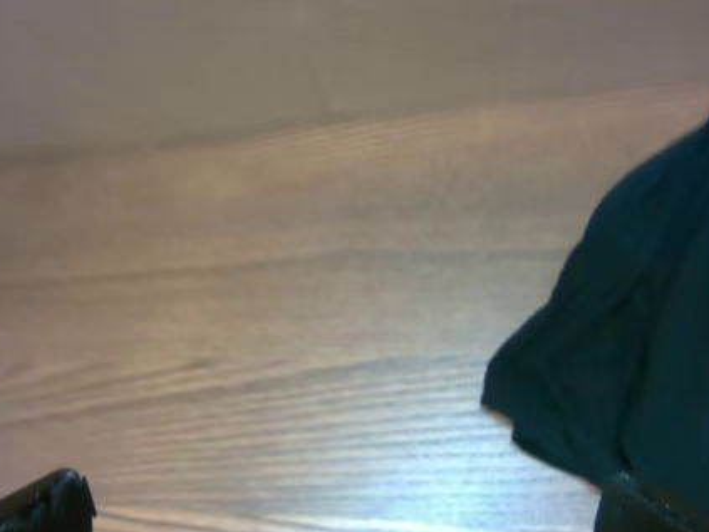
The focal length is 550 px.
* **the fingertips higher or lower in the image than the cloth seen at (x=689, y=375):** lower
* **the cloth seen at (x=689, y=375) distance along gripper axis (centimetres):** 23.9
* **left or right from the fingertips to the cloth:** right
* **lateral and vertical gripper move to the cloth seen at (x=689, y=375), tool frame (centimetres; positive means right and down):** [23.1, 12.5]
